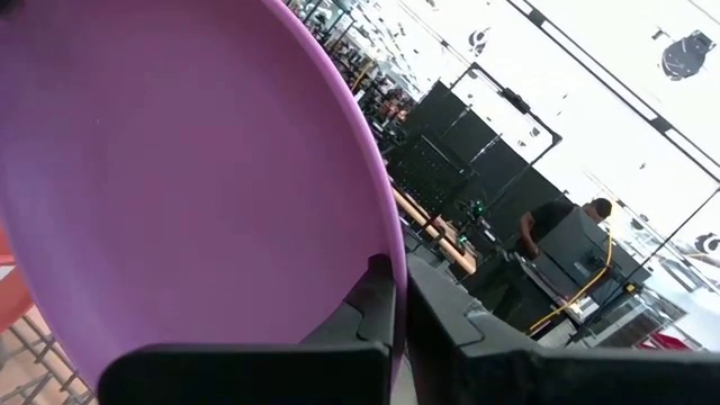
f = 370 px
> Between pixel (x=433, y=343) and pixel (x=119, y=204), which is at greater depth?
Pixel (x=119, y=204).
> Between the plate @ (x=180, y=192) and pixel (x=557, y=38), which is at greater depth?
Pixel (x=557, y=38).
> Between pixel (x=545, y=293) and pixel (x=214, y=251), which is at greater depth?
Pixel (x=545, y=293).
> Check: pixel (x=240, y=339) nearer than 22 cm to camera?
Yes.
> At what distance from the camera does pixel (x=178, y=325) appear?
15.5 cm.
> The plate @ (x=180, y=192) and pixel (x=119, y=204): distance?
3.4 cm.
